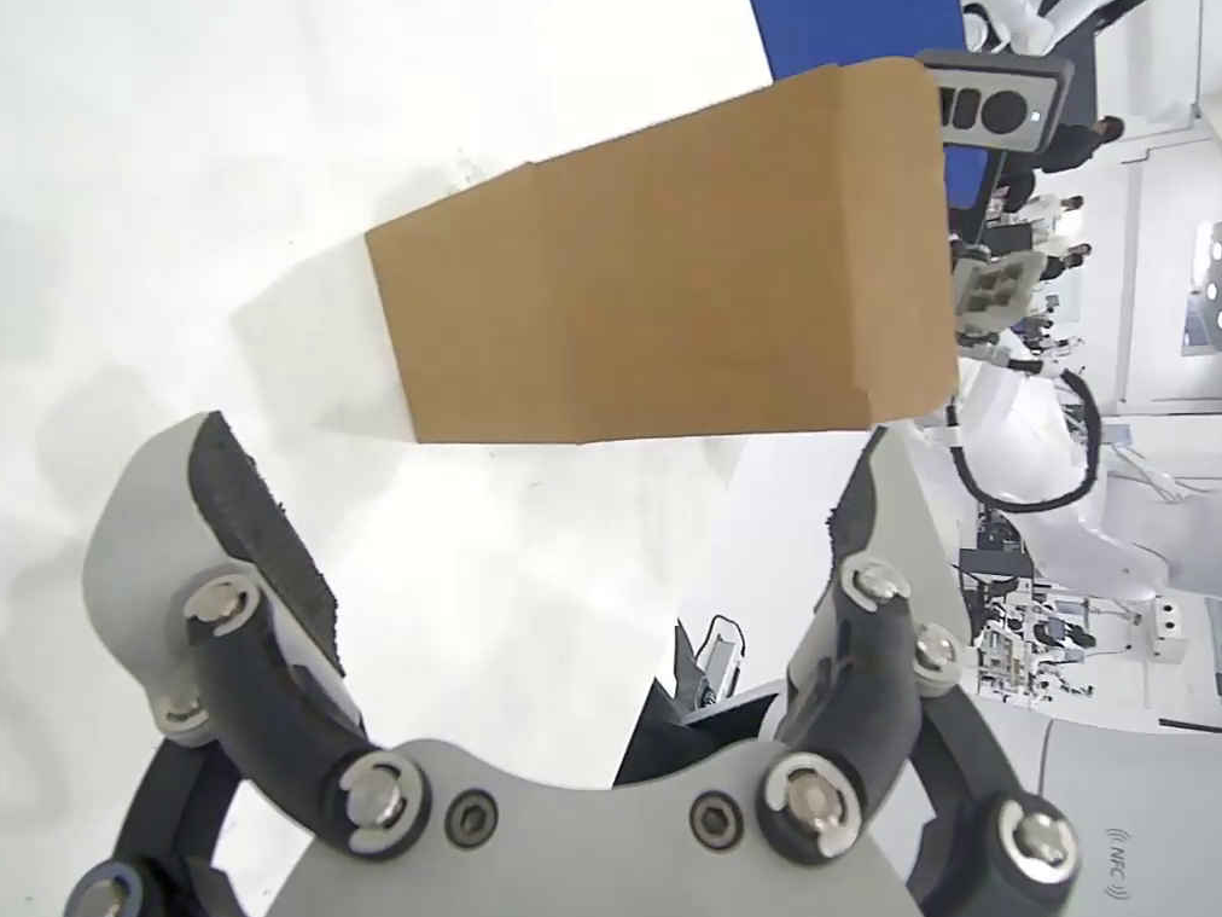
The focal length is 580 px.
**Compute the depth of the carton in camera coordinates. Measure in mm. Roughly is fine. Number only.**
141

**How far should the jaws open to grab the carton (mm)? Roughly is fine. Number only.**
76

